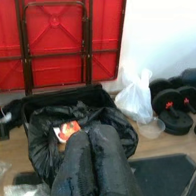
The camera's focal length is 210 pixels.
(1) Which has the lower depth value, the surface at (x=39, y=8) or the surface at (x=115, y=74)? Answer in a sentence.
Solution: Comparing the surface at (x=39, y=8) with the surface at (x=115, y=74), the nearer to the camera is the surface at (x=39, y=8).
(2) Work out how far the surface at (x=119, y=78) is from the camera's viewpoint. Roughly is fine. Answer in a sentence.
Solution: In camera coordinates, the surface at (x=119, y=78) has a depth of 1.6m.
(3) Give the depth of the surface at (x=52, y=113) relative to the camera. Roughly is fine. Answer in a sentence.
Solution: The z-distance from the camera to the surface at (x=52, y=113) is 1.1m.
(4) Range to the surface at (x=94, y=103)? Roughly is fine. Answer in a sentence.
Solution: By my estimate, the surface at (x=94, y=103) is 1.2m from the camera.
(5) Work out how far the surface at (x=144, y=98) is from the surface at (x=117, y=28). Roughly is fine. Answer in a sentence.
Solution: A straight line from the surface at (x=144, y=98) to the surface at (x=117, y=28) would be 0.5m long.
